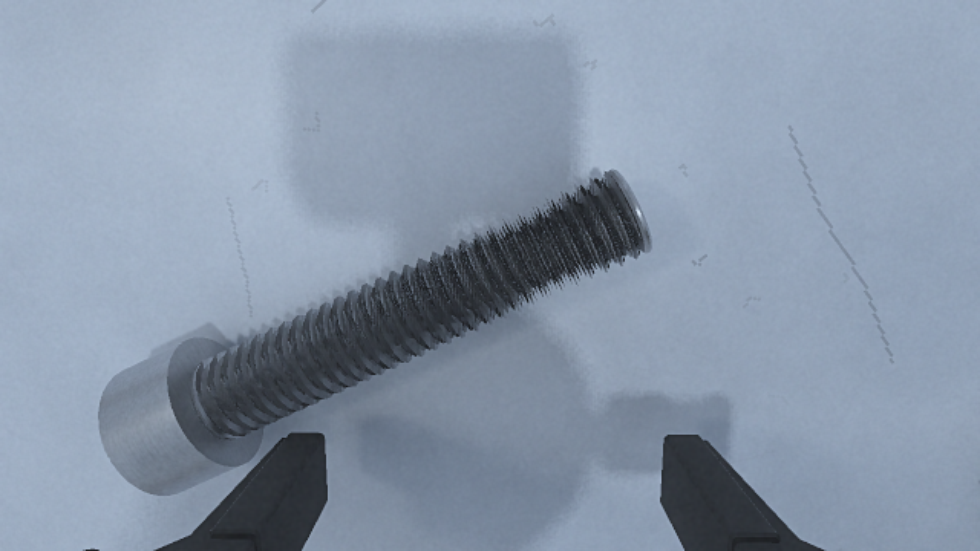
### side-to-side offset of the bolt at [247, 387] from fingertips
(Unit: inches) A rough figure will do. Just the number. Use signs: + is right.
-2

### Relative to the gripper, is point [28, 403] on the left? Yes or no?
Yes.

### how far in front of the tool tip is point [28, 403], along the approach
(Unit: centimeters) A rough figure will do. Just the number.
2

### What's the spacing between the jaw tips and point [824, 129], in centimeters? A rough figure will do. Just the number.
11

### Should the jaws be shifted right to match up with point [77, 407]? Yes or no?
No.

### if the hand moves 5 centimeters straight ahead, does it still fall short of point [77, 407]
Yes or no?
No.

